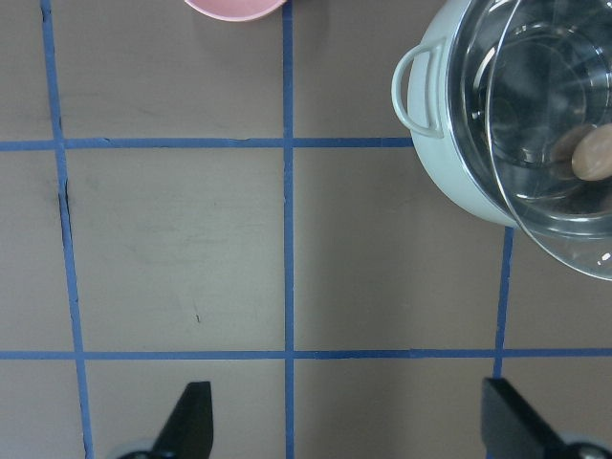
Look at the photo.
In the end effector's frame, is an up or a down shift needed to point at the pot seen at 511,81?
up
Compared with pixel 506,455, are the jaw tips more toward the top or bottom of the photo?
top
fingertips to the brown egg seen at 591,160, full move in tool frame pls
24.1 centimetres right / 9.6 centimetres up / 24.5 centimetres forward
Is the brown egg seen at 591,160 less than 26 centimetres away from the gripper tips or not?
nope
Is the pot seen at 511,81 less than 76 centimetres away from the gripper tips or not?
yep
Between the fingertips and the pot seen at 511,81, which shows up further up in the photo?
the pot seen at 511,81
